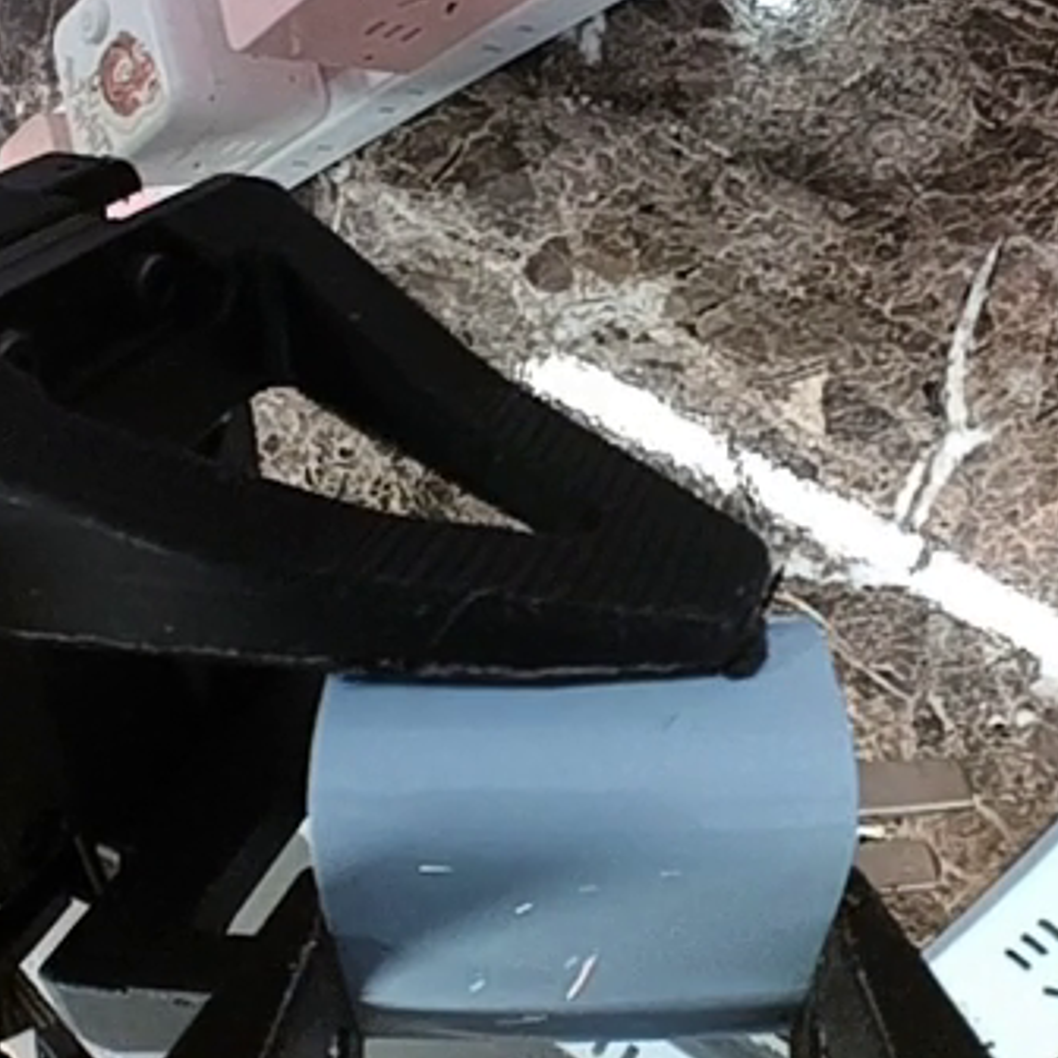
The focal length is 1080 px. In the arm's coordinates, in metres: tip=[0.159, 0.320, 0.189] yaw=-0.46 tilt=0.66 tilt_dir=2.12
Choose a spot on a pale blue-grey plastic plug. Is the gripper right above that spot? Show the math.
Pale blue-grey plastic plug: at (549, 861)
Where the gripper would land: (582, 921)
Error right in the picture ≈ 0.005 m (measured parallel to the ground, though from here the point appears left of the landing spot)
Error up in the picture ≈ 0.016 m
Picture right, in the arm's axes = (cos(yaw), sin(yaw)) = (cos(-0.46), sin(-0.46)) = (0.896, -0.444)
Picture up, in the arm's axes = (-sin(yaw), cos(yaw)) = (0.444, 0.896)
Move = error right × picture right + error up × picture up = 0.005 × (0.896, -0.444) + 0.016 × (0.444, 0.896) = (0.012, 0.012) m
New position = tip + move = (0.159, 0.320) + (0.012, 0.012) = (0.171, 0.332) m
Length of the move = √(0.012² + 0.012²) = 0.017 m
Lined up (within 0.02 m)? 0.017 < 0.02, so yes
